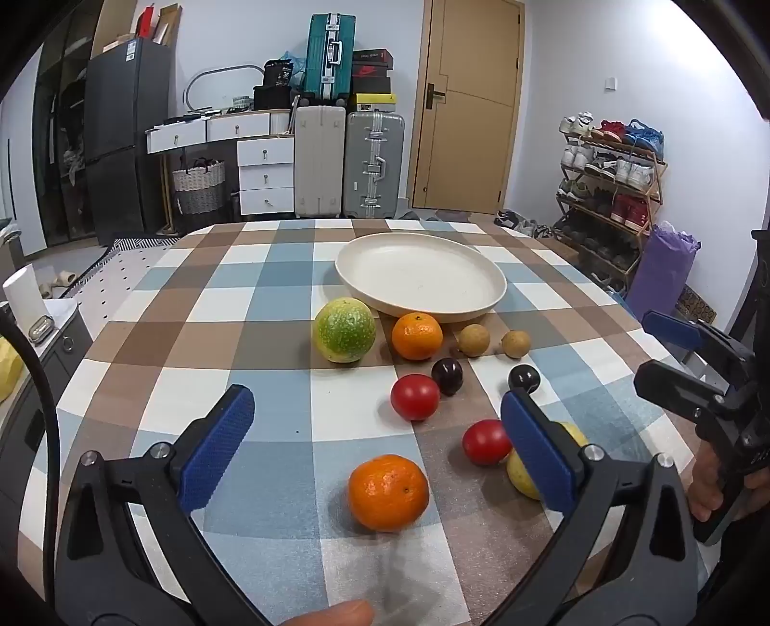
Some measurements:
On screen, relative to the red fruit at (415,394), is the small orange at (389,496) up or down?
down

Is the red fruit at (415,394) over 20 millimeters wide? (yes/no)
yes

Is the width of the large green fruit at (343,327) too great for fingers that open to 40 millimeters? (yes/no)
yes

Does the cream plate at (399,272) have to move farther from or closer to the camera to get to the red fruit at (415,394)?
closer

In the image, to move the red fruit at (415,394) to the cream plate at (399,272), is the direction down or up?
up

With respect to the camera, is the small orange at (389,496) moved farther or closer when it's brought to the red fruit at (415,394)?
farther

